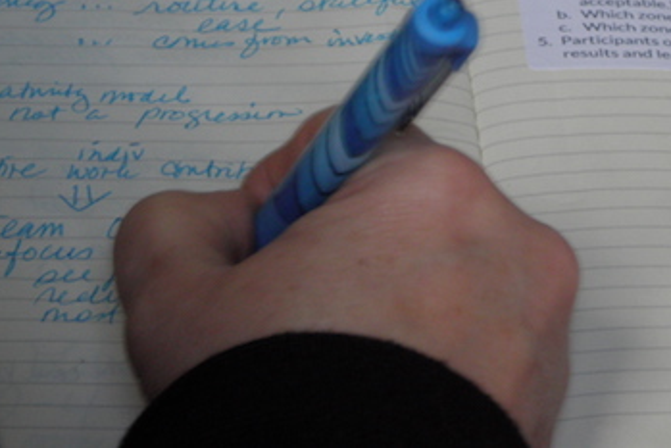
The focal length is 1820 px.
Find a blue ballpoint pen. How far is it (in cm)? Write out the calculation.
Pixel: (373, 108)
Edge pixels: (256, 247), (464, 6)
Size in pixels = √((464 - 256)² + (247 - 6)²) = 318 px
Physical size ≈ 5.7 cm
Distance = focal length × physical size / size in pixels = 1820 × 5.7 / 318 = 32.6 cm
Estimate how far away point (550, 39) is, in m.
0.427
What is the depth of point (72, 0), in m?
0.424
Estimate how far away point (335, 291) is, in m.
0.330
